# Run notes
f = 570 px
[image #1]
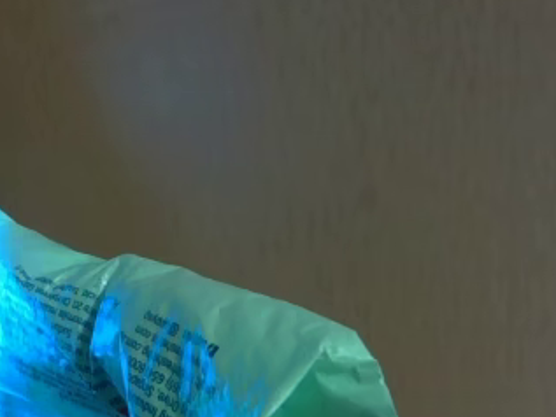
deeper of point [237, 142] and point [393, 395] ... Point [393, 395].
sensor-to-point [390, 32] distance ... 0.175 metres.
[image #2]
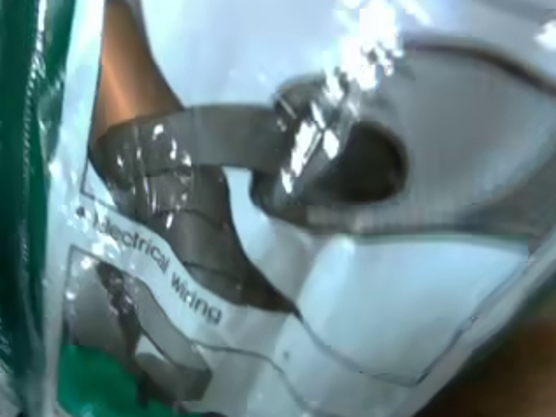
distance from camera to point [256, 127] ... 0.074 metres.
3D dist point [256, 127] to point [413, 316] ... 0.030 metres.
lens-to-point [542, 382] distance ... 0.076 metres.
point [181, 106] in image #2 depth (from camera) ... 0.077 metres.
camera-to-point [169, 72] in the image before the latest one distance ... 0.184 metres.
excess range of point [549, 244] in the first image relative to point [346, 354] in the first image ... 0.124 metres.
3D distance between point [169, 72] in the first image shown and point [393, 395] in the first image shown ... 0.159 metres.
